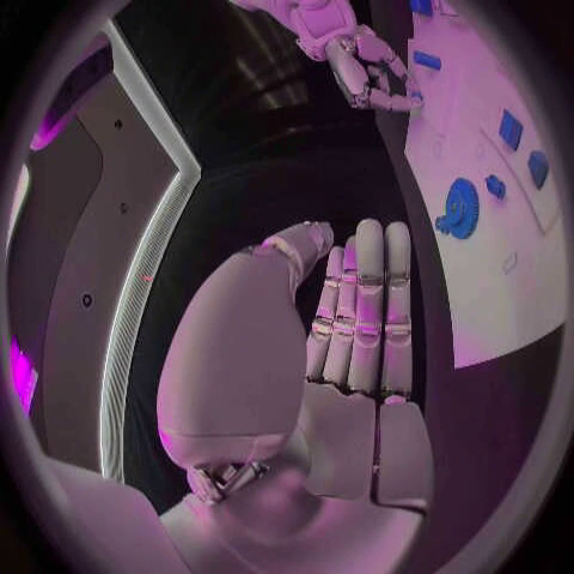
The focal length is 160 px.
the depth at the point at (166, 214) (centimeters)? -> Roughly 134.0 cm from the viewpoint.
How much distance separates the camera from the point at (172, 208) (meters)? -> Approximately 1.374 m.
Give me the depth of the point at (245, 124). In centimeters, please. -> Depth: 110.6 cm.
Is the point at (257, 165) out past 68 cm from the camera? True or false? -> True.
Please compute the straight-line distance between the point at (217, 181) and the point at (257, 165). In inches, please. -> Looks like 18.7 in.
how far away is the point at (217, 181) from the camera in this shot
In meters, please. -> Somewhere near 1.307 m.
